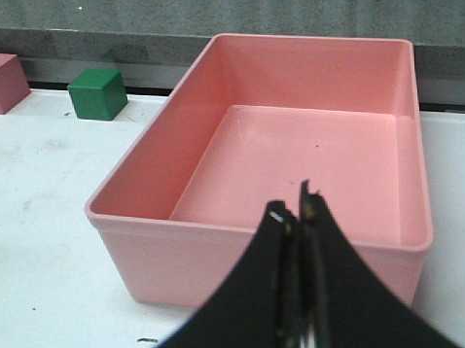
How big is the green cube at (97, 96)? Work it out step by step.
Real span ≈ 6.5 cm
Edges: (97, 69), (97, 119)
Apparent span = 119 - 69 = 50 px
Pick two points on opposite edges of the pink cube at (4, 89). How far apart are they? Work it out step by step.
Real span ≈ 8.1 cm
Edges: (4, 53), (4, 113)
Apparent span = 113 - 53 = 60 px
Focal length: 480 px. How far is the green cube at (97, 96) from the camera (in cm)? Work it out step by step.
Depth = focal length · real span / apparent span = 480 · 6.5 / 50 = 62.4 cm
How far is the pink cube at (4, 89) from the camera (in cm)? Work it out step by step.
Depth = focal length · real span / apparent span = 480 · 8.1 / 60 = 64.8 cm
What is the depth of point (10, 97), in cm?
65.1
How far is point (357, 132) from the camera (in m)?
0.572
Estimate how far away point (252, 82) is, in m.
0.609
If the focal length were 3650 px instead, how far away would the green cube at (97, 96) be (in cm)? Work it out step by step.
Depth = focal length · real span / apparent span = 3650 · 6.5 / 50 = 474.5 cm
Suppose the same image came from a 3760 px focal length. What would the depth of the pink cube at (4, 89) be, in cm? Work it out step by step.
Depth = focal length · real span / apparent span = 3760 · 8.1 / 60 = 507.6 cm
